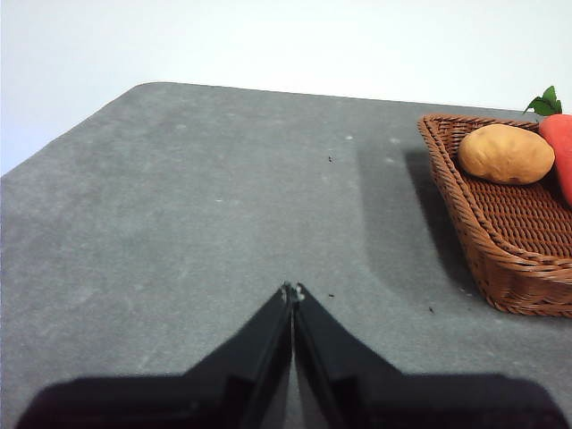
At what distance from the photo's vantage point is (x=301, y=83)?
732mm

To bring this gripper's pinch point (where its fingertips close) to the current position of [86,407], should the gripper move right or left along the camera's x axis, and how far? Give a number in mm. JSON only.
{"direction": "left", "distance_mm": 26}

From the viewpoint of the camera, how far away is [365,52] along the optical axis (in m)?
0.704

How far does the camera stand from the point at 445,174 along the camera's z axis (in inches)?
13.96

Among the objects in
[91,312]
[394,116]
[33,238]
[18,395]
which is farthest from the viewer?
[394,116]

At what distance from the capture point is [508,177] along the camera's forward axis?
43.3 cm

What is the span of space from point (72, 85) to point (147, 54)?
0.152m

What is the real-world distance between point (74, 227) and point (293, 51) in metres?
0.497

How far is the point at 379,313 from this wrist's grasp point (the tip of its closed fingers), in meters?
0.175

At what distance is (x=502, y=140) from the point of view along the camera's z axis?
424 millimetres

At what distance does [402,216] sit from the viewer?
0.402 metres

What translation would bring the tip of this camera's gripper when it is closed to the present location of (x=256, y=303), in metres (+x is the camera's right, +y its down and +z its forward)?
(-0.026, 0.036, 0.157)

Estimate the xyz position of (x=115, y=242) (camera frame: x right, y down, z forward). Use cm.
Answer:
(-14.6, 2.3, 33.6)

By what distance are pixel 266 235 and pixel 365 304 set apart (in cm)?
11.0

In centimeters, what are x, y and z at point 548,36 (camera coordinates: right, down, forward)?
(43.4, -30.4, 68.9)

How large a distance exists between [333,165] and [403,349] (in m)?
0.269

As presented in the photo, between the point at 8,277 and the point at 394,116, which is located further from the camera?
the point at 394,116

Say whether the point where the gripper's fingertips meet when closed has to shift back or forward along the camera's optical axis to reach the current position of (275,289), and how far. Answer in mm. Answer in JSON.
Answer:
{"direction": "forward", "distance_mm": 171}

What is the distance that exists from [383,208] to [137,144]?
307 mm

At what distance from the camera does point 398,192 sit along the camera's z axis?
17.46 inches

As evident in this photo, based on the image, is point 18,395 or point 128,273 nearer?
point 18,395

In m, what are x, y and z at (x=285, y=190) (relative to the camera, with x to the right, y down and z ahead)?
(-0.007, -0.026, 0.430)

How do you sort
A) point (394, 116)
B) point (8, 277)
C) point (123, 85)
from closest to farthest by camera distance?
1. point (8, 277)
2. point (394, 116)
3. point (123, 85)

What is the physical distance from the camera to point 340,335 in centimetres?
9.5

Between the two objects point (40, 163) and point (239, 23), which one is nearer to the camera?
point (40, 163)

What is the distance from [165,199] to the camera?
15.63 inches

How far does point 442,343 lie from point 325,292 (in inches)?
3.40
